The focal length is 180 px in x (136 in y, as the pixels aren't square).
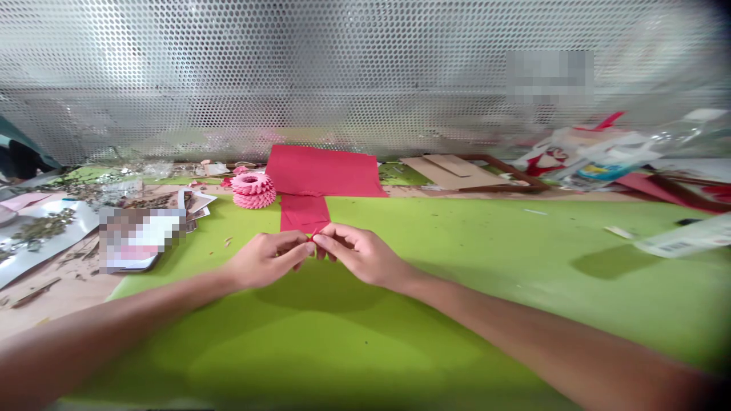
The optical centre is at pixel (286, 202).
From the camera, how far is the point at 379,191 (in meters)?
0.48

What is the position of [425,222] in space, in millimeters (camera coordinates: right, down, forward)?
(289, 55, 378)

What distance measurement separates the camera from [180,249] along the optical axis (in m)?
0.32

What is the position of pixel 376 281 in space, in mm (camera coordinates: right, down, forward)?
(101, 119, 205)

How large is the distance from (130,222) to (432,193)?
0.73 meters

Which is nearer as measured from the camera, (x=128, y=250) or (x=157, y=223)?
(x=128, y=250)

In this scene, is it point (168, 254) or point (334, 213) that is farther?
point (334, 213)

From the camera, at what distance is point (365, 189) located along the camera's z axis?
1.578ft

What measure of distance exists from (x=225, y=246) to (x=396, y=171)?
1.881 ft

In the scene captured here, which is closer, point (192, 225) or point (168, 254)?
point (168, 254)

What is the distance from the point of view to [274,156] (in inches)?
21.09

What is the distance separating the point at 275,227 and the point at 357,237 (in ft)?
0.59

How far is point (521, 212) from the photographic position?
1.352ft

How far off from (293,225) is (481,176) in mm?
563

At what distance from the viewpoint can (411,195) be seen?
0.47 meters

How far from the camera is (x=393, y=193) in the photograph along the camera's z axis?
48.4 cm

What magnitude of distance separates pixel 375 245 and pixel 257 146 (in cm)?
72.9

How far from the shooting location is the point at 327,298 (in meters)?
0.24

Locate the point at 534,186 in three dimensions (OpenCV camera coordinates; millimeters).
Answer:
(666, -59, 487)

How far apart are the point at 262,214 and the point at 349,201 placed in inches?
8.37

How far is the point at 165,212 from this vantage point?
0.77m
